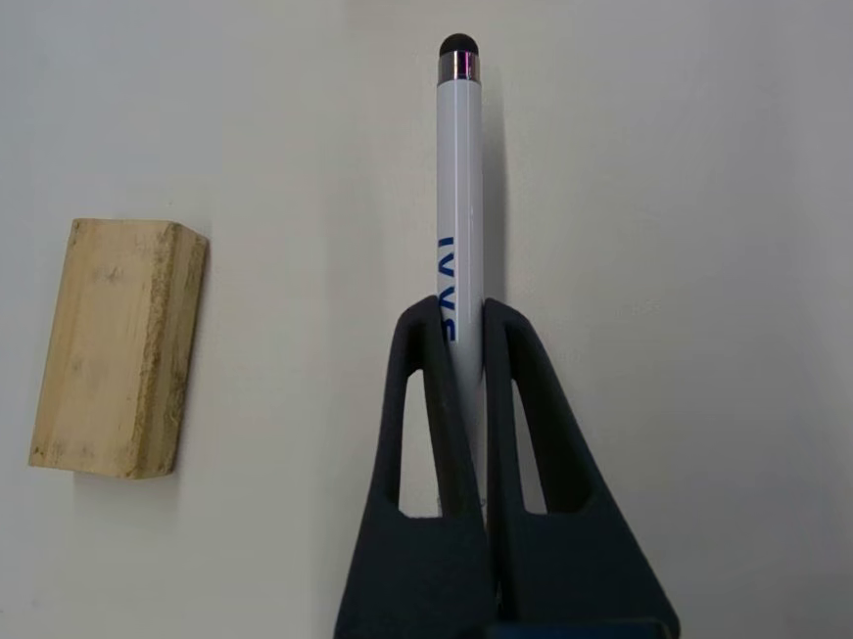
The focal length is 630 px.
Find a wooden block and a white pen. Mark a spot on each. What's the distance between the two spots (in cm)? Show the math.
Wooden block: pixel (124, 312), depth: about 14.2 cm
White pen: pixel (460, 209), depth: about 11.7 cm
Gap across the image: about 7.6 cm
Depth gap = 14.2 - 11.7 = 2.5 cm
Total distance = sqrt(gap across the image^2 + depth gap^2) = sqrt(7.6^2 + 2.5^2) = 8.0 cm
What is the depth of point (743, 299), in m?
0.131
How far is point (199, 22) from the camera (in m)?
0.173
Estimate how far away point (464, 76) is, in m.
0.120
